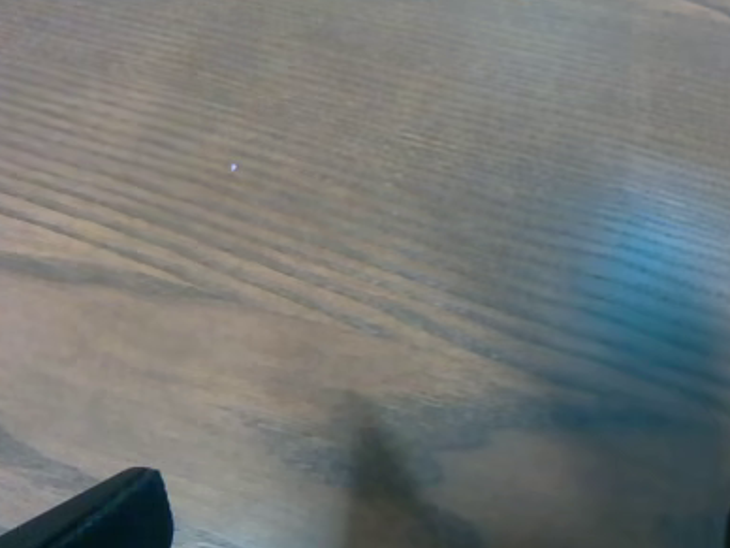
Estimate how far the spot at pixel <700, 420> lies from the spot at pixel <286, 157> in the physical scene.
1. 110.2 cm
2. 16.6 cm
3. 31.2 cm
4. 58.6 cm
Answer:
2. 16.6 cm
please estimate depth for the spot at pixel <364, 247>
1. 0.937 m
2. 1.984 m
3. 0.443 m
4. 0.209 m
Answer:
4. 0.209 m
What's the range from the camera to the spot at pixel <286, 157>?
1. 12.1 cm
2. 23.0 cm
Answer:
2. 23.0 cm
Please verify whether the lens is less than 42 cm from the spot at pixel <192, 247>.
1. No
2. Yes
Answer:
2. Yes
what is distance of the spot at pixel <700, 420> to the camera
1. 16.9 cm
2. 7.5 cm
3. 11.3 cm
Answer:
1. 16.9 cm
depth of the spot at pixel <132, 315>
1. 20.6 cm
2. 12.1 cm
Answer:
1. 20.6 cm
